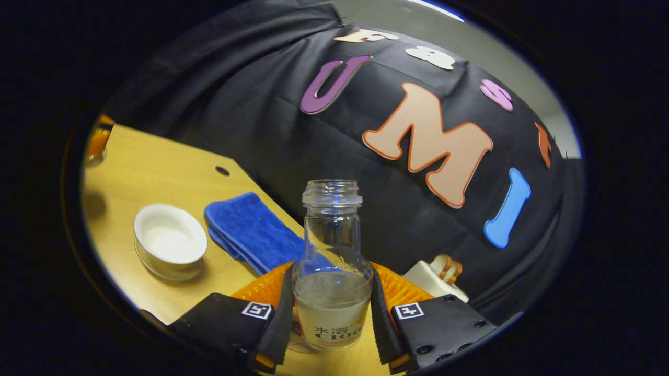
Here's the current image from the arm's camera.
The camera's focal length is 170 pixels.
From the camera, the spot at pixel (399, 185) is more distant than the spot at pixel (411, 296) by 36.4 cm.
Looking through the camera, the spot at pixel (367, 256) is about 46.9 cm away.
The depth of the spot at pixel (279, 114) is 55.5 cm.
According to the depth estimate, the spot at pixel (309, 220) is 10.8 cm from the camera.
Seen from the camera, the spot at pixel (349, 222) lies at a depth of 10.7 cm.
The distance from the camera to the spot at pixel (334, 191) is 10.6 cm.
